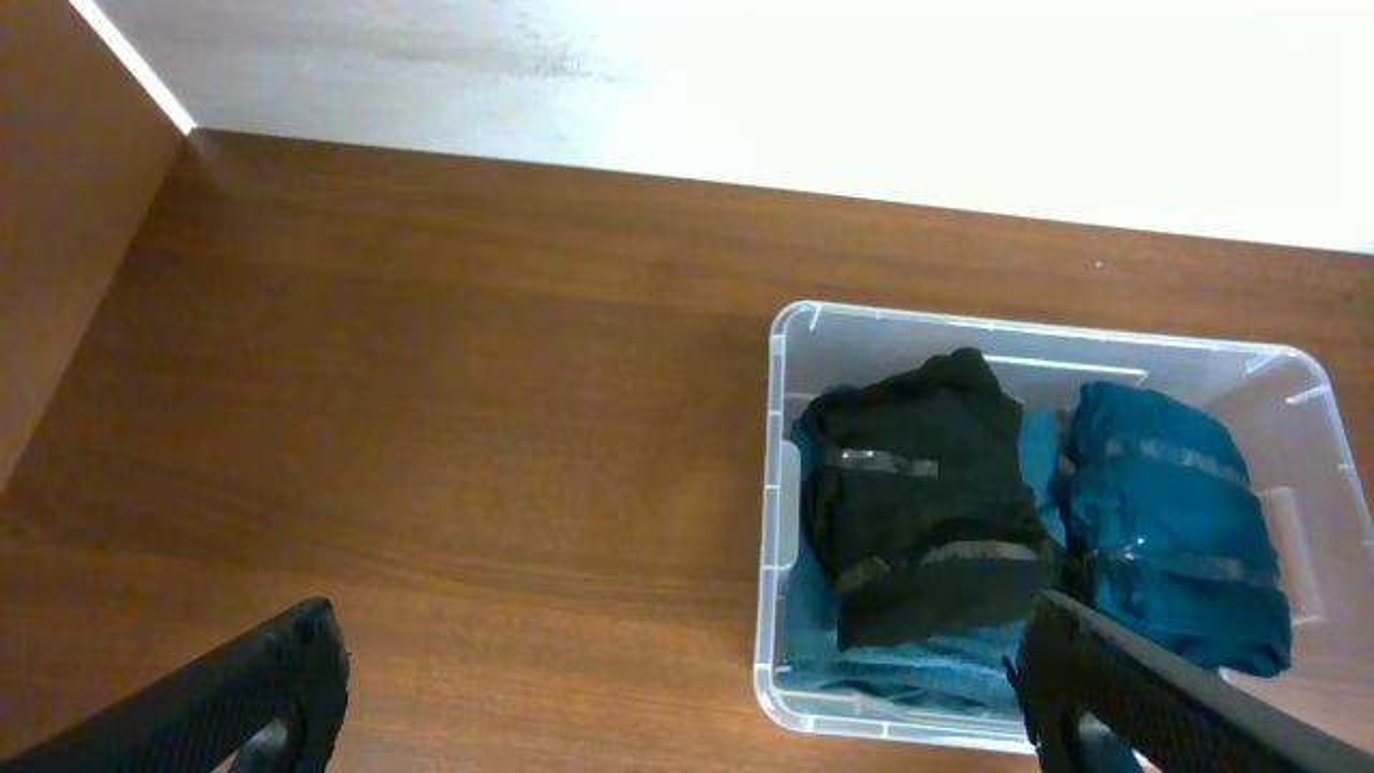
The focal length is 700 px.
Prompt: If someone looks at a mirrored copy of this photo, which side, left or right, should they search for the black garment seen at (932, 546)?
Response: left

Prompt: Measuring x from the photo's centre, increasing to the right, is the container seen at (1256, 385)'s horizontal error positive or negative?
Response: positive

